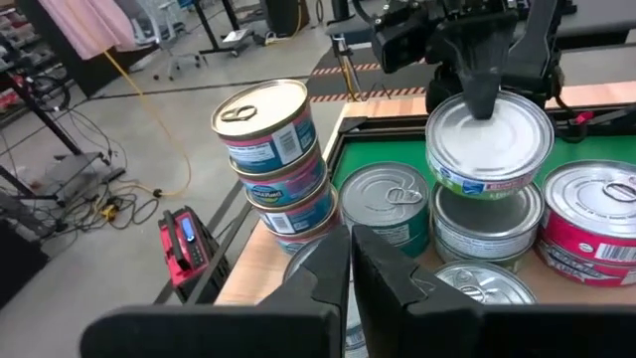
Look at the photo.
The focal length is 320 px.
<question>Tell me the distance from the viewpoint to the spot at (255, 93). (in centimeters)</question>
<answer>It's about 29.6 cm away.</answer>
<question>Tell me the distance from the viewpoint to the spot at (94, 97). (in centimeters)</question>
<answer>It's about 422.9 cm away.</answer>
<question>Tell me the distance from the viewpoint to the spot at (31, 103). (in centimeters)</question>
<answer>It's about 237.0 cm away.</answer>
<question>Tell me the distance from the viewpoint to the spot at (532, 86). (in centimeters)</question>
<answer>It's about 51.8 cm away.</answer>
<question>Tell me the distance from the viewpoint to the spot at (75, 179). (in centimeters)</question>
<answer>It's about 263.2 cm away.</answer>
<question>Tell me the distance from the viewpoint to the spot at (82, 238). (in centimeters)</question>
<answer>It's about 218.7 cm away.</answer>
